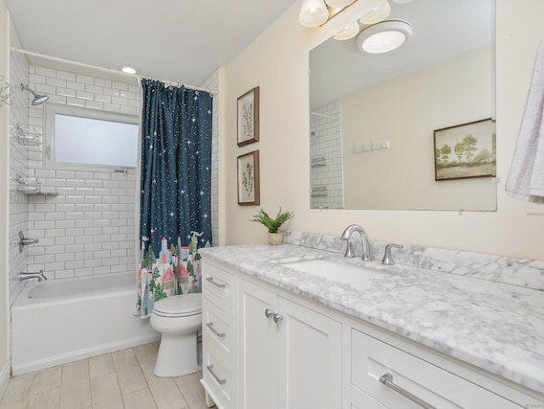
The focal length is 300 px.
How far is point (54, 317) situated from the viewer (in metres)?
2.19

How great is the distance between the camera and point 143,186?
2446 mm

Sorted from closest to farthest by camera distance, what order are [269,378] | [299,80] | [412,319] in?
[412,319], [269,378], [299,80]

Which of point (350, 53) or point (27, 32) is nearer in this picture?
point (350, 53)

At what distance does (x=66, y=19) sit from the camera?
82.0 inches

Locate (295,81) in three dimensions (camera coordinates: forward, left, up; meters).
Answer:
(1.94, -0.15, 0.79)

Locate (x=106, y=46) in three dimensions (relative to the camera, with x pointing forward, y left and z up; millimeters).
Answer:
(2411, 1336, 1273)

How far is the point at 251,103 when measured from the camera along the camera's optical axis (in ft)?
7.85

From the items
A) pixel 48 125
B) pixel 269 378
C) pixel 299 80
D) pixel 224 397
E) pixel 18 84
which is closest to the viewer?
pixel 269 378

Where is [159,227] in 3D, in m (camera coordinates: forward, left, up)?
(2.48, 0.94, -0.19)

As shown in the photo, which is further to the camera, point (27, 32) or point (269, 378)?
point (27, 32)

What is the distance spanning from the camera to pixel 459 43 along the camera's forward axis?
3.76 ft

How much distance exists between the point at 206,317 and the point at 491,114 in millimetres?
1649

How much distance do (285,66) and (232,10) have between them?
506mm

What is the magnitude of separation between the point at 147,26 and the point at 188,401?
2.51 meters

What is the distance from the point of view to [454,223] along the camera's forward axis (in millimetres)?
1153

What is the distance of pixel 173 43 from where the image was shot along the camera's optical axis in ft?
7.80

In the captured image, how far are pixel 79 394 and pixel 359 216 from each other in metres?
1.99

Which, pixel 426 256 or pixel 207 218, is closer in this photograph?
pixel 426 256

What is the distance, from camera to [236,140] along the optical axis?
8.62 feet

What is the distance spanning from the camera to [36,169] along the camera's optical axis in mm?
2823

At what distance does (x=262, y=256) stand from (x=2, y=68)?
2035 mm

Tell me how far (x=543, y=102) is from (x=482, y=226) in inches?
21.0
